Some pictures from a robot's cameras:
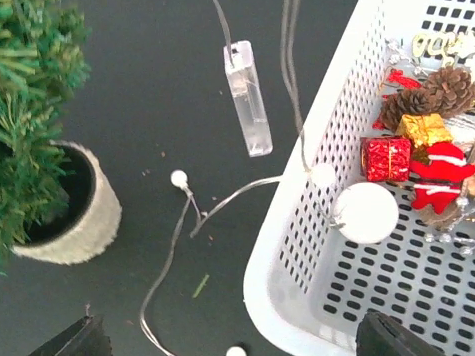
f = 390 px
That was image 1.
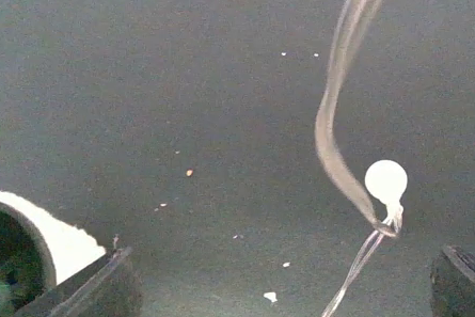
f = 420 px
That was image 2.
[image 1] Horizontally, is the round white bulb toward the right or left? Right.
